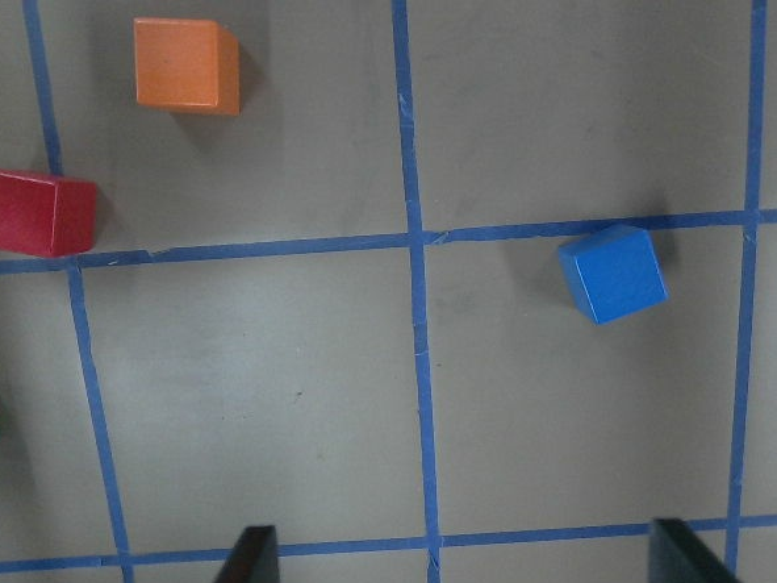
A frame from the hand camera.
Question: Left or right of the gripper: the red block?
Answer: left

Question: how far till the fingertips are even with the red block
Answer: 8.8in

